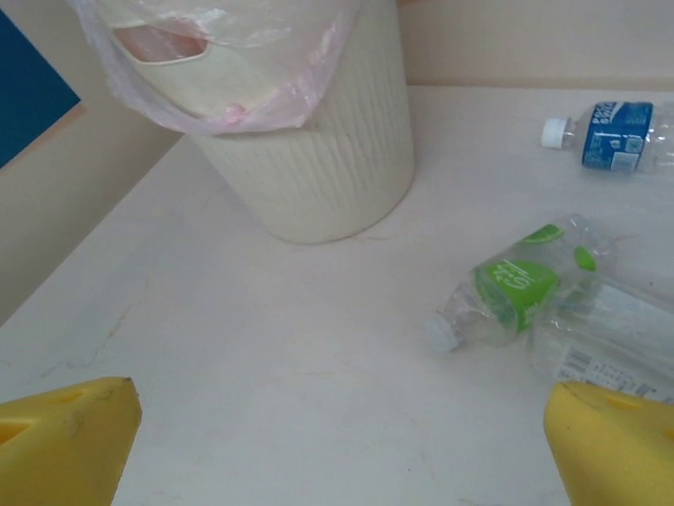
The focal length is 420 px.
Is the green label at (522, 281) sitting left or right of the fingertips? Reply in plain English.
Going by the photo, right.
How far does the hand need to go straight ahead to be even with the green label at (522, 281), in centimetres? Reply in plain English.
20.6 centimetres along the approach axis.
